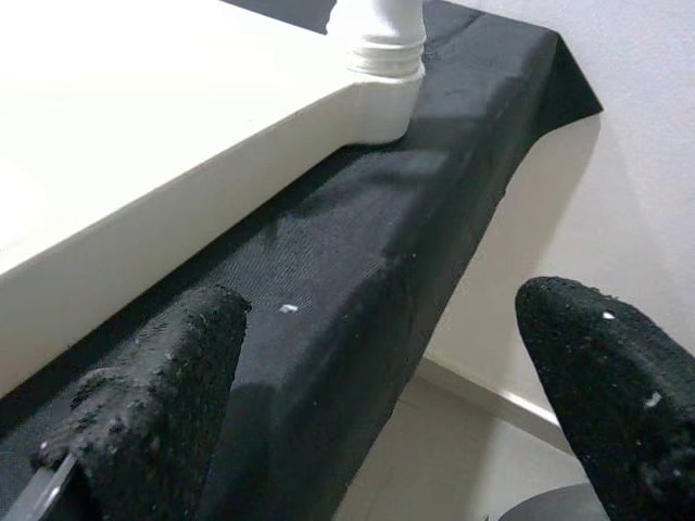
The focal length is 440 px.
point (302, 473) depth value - 12.8cm.
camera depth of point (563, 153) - 52.6cm.
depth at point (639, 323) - 7.2cm.
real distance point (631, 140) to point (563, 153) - 7.2cm.
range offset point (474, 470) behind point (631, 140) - 35.4cm.
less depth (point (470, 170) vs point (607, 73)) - Point (470, 170).
